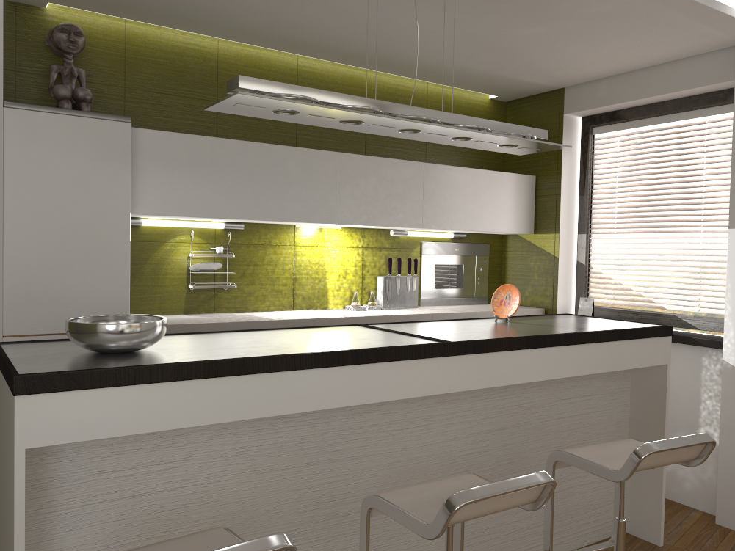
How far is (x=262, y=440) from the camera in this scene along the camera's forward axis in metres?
2.29

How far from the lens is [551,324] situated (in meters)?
3.24

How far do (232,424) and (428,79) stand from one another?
3057 millimetres

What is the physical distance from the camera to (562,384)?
10.4 ft

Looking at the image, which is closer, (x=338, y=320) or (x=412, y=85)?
(x=338, y=320)

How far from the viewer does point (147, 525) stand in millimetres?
2079

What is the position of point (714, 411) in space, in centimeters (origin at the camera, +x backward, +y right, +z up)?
(-375, 200, -79)

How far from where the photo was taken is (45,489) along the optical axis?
6.27 ft

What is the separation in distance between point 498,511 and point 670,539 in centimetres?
210

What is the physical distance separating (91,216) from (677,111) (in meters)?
3.50

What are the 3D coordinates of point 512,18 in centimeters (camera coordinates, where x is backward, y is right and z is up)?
(-330, 73, 130)

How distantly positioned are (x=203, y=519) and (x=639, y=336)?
2155 millimetres

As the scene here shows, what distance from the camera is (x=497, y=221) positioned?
15.2ft

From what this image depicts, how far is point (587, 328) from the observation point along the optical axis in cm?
312

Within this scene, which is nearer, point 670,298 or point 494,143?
point 494,143

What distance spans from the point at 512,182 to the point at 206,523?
3.33 metres

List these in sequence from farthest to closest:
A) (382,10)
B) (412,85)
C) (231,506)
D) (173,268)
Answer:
(412,85) > (173,268) > (382,10) > (231,506)

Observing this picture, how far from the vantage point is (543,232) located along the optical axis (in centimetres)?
479

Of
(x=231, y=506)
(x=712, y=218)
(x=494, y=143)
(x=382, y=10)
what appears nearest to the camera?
(x=231, y=506)

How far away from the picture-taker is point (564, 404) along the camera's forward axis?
3.18m

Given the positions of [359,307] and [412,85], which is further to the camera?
[412,85]

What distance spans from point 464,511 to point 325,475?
82cm

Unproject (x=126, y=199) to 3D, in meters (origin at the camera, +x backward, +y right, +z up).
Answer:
(-3.10, -1.15, 0.36)
